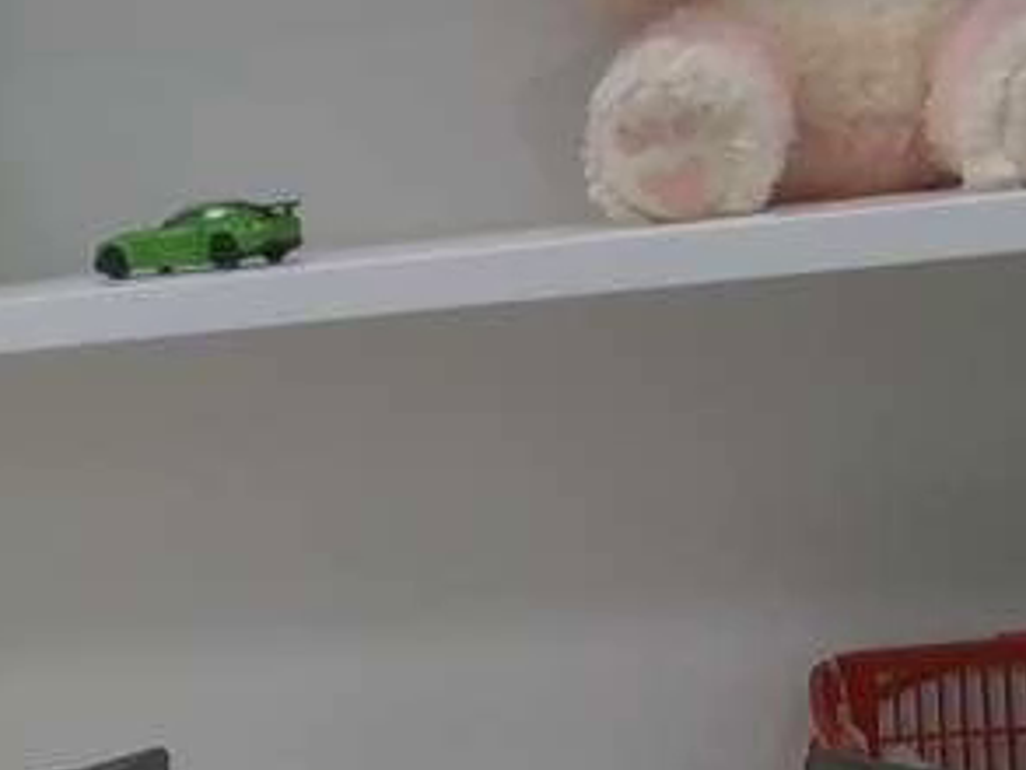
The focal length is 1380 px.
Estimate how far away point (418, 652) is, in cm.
72.9
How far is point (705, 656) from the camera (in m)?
0.712
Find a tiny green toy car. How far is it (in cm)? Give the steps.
Pixel: (225, 232)
Opposite edges: (101, 250), (303, 227)
Span in the image = √((303 - 101)² + (250 - 227)²) = 203 px
Real span ≈ 7.8 cm
Depth = focal length · real span / span in the image = 1380 · 7.8 / 203 = 53.0 cm
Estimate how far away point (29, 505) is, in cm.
73.6
